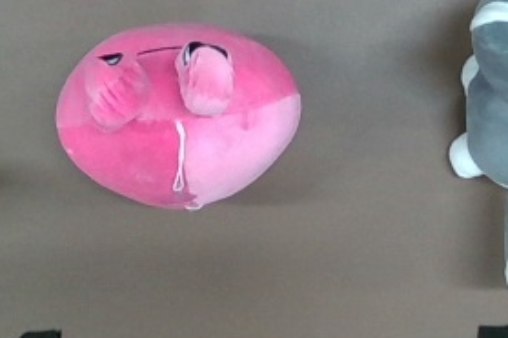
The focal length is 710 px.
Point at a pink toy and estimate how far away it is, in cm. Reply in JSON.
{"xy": [177, 113], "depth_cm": 48.7}
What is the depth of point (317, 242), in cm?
64.4
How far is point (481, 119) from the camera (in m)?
0.57
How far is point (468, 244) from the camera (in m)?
0.64
